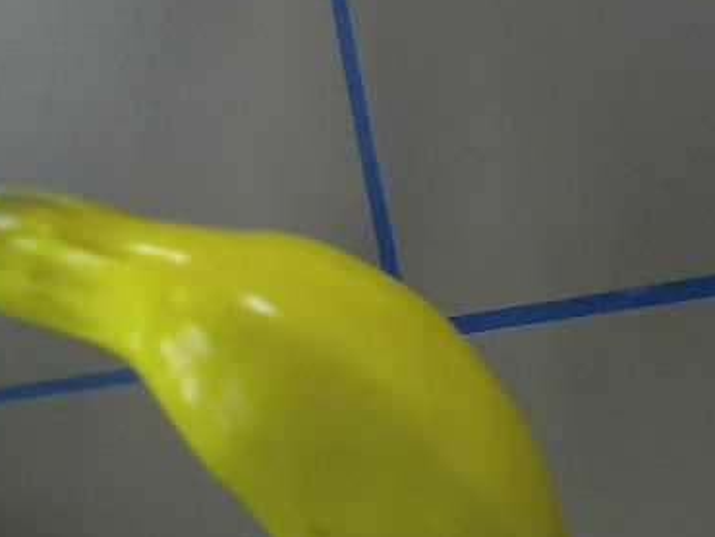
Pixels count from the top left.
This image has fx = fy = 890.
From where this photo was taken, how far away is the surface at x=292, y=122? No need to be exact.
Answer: Around 51 centimeters.
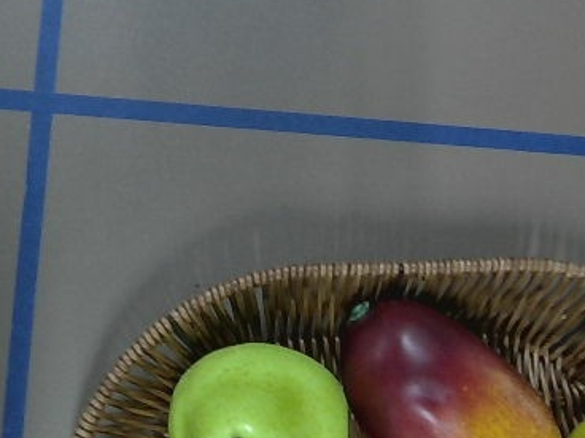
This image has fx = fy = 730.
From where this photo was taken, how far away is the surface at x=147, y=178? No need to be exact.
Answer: Around 35 centimeters.
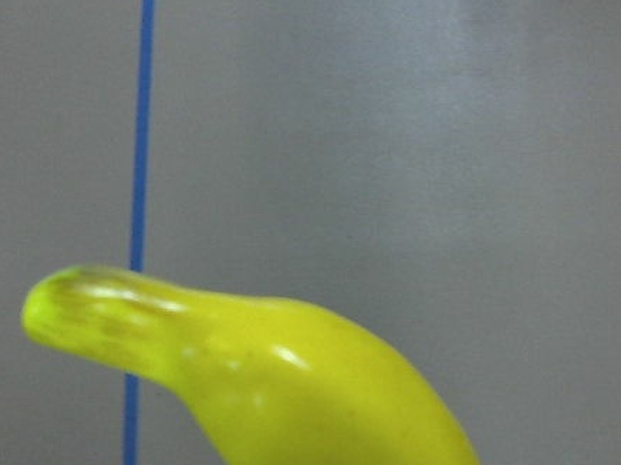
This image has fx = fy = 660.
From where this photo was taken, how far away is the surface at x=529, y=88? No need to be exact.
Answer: Around 46 centimeters.
